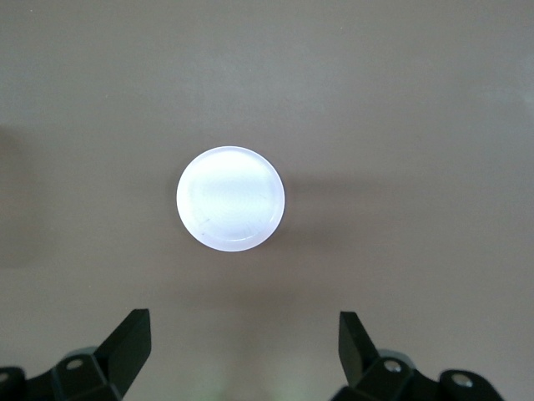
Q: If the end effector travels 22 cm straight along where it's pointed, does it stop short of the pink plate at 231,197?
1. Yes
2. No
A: 1. Yes
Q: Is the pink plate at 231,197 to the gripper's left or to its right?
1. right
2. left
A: 2. left
